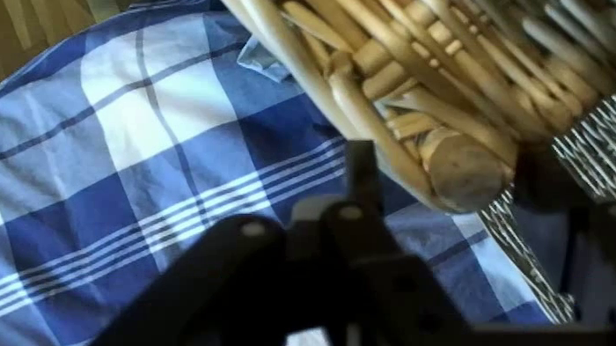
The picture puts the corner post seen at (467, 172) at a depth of 17 cm.
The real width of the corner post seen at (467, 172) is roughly 2 cm.
